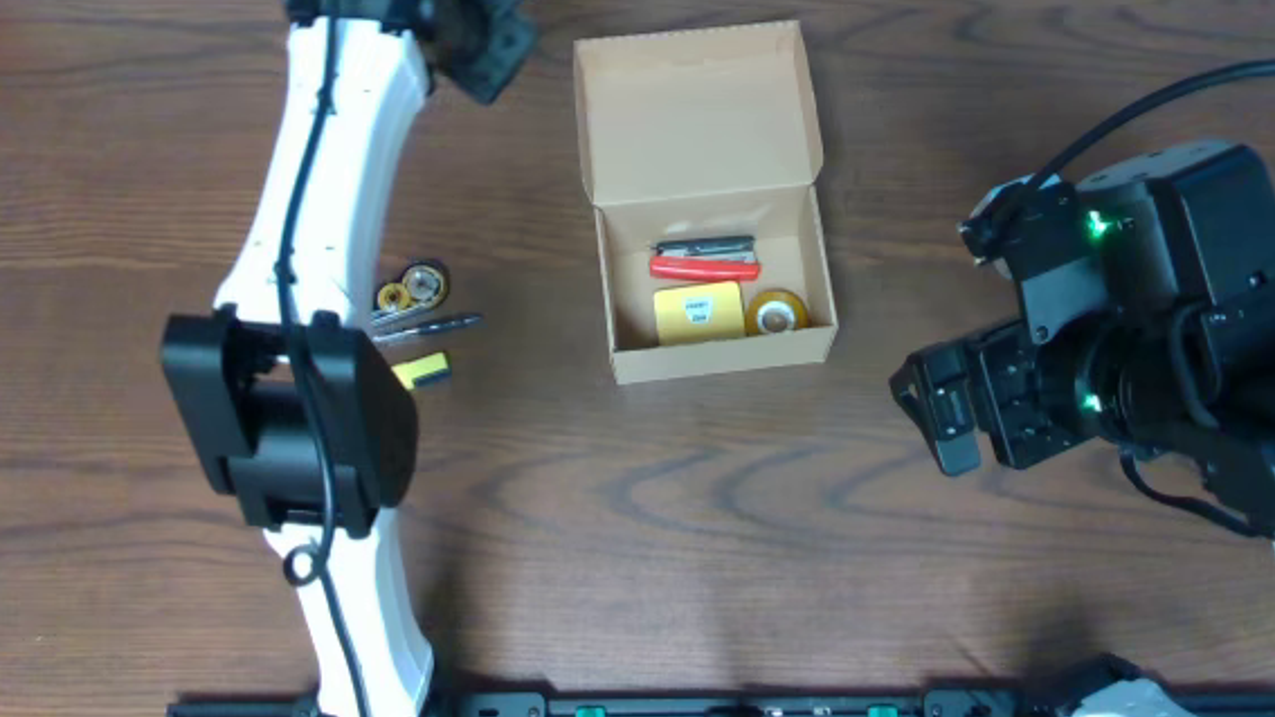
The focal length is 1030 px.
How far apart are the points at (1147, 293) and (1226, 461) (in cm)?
7.5
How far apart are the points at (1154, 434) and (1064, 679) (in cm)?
34.9
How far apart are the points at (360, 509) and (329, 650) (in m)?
0.14
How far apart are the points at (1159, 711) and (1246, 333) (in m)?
0.35
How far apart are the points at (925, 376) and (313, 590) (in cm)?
36.2
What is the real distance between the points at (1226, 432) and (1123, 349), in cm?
9.5
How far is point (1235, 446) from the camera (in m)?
0.34
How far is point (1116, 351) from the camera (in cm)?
44.4
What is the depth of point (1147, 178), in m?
0.38
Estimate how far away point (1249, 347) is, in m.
0.38
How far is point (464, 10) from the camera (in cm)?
67.6
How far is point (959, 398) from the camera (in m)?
0.50
